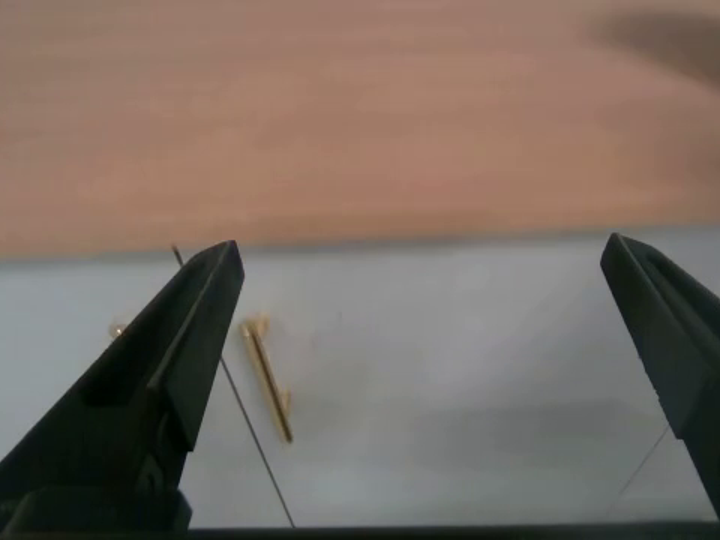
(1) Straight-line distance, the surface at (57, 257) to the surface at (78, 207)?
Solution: Approximately 1.3in.
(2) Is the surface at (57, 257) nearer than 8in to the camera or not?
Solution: No.
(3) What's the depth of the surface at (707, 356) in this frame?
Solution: Approximately 3.3in.
